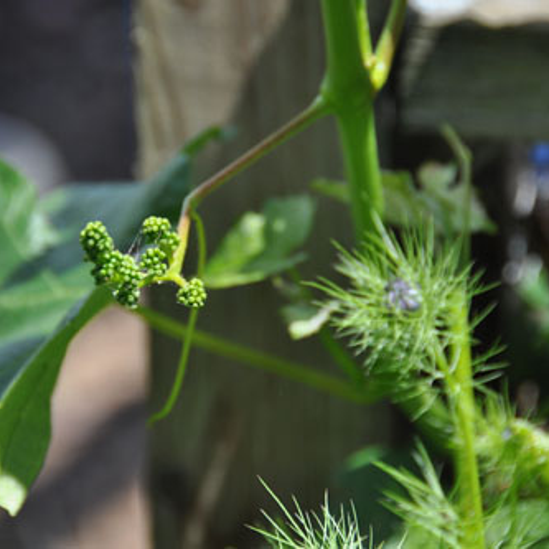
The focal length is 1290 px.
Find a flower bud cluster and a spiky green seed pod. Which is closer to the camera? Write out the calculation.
Flower bud cluster: at (132, 267), depth ≈ 26.6 cm
Spiky green seed pod: at (401, 304), depth ≈ 31.4 cm
Comparison: 26.6 < 31.4
Closer to the camera: flower bud cluster
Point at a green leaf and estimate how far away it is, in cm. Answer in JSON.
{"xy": [28, 416], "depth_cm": 30.4}
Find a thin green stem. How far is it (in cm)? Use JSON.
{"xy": [261, 361], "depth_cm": 38.2}
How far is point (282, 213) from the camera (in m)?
0.38
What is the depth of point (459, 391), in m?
0.31
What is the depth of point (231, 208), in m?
0.45
